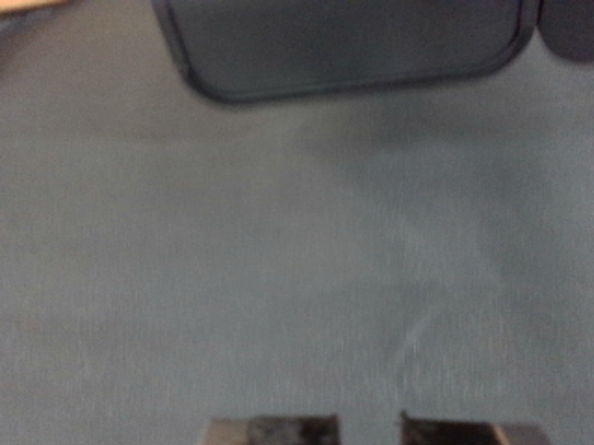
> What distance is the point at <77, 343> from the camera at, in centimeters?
27.6
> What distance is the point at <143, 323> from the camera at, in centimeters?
28.0
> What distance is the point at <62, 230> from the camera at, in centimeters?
32.3
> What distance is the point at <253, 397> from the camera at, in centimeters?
23.9
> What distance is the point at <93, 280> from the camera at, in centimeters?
29.9
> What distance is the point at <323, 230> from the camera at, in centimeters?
28.7
